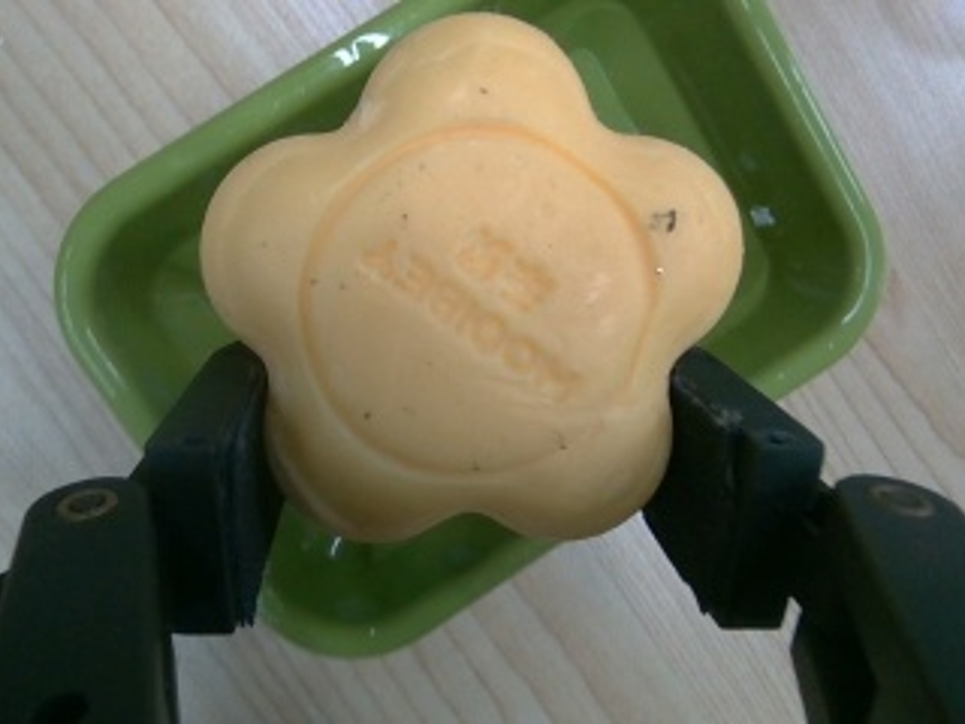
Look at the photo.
To fit around the flower-shaped soap, the fingers should spread 2.3 in.
Out of the green soap dish and the flower-shaped soap, closest to the camera is the flower-shaped soap.
